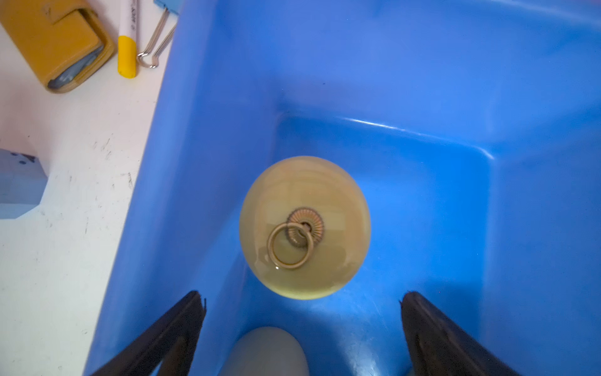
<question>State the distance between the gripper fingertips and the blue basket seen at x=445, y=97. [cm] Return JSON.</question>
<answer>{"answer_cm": 18.9}</answer>
